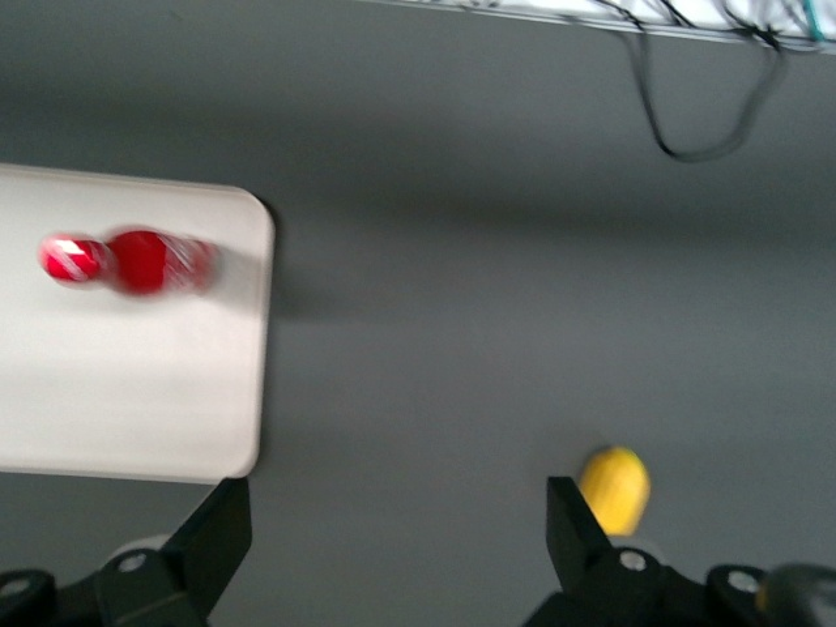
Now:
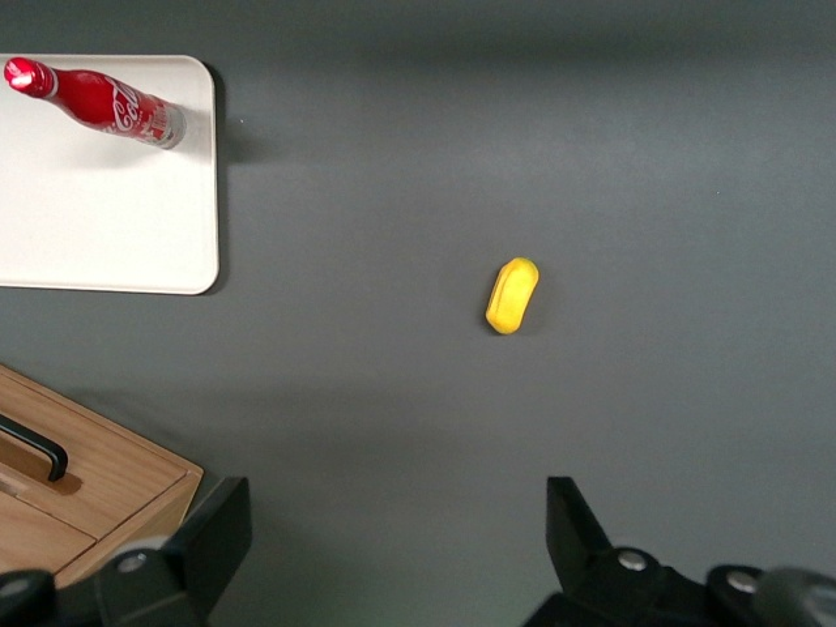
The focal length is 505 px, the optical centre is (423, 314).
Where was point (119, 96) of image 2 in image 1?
[171, 257]
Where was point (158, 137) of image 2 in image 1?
[198, 291]
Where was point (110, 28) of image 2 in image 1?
[139, 146]
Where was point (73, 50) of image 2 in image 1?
[85, 168]
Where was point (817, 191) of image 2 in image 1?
out of view
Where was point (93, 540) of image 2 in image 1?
out of view
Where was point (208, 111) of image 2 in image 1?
[258, 256]
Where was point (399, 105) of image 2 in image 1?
[491, 266]
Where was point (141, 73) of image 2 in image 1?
[175, 204]
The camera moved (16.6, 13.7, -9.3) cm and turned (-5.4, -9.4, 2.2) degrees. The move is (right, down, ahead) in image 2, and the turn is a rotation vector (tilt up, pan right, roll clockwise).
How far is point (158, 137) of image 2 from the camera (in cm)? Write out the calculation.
In image 1: (198, 291)
Lens distortion: small
Corrected for the turn = (198, 291) rotated by (5.4, 9.4, -2.2) degrees = (288, 252)
Disparity in x = 288 - 158 = 130 px
Pixels from centre = 288 - 423 = -135 px
Depth = (focal length * move right - pixels from centre * move ahead) / disparity = (505 * 16.6 - (-135) * (-9.3)) / 130 = (8383 - 1255.5) / 130 = 7127.5 / 130 = 54.8 cm
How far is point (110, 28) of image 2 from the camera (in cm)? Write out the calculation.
In image 1: (139, 146)
Lens distortion: small
Corrected for the turn = (139, 146) rotated by (5.4, 9.4, -2.2) degrees = (226, 116)
Disparity in x = 226 - 110 = 116 px
Pixels from centre = 226 - 423 = -197 px
Depth = (focal length * move right - pixels from centre * move ahead) / disparity = (505 * 16.6 - (-197) * (-9.3)) / 116 = (8383 - 1832.1) / 116 = 6550.9 / 116 = 56.5 cm
